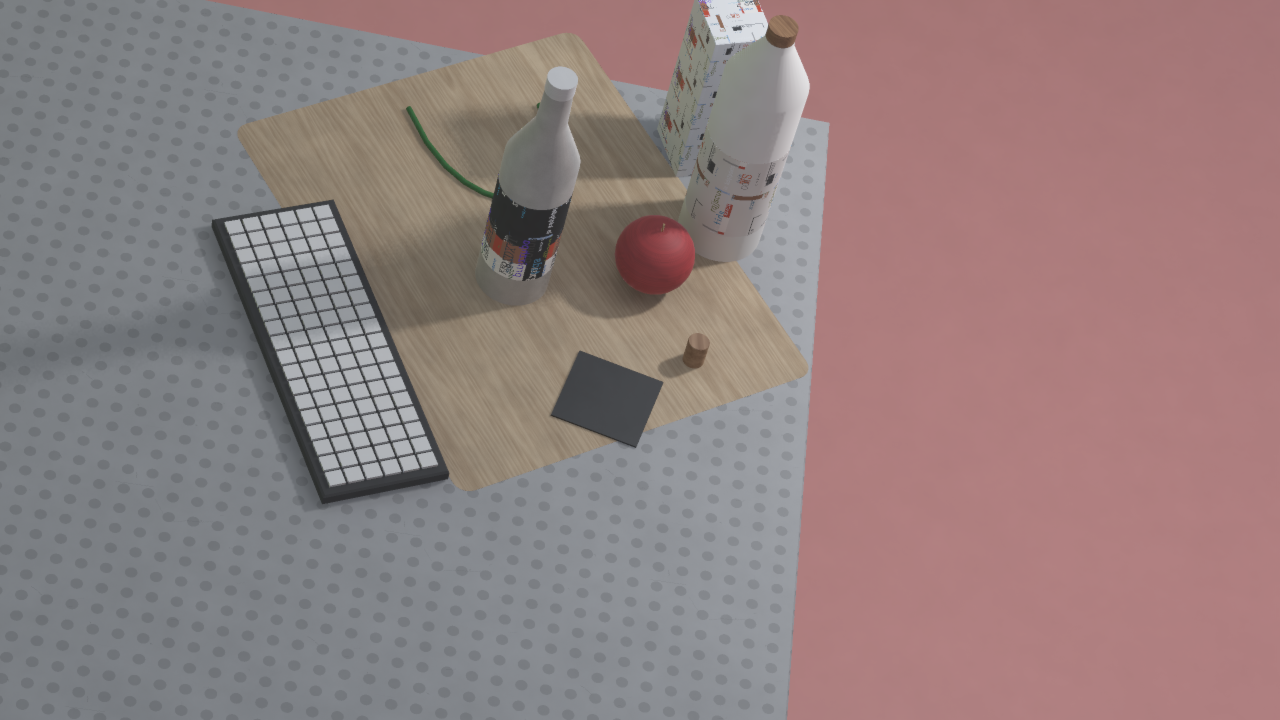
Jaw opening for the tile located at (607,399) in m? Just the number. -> 0.09
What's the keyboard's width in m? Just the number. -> 0.13
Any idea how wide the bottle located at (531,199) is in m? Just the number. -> 0.07
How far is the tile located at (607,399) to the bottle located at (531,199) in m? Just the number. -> 0.22
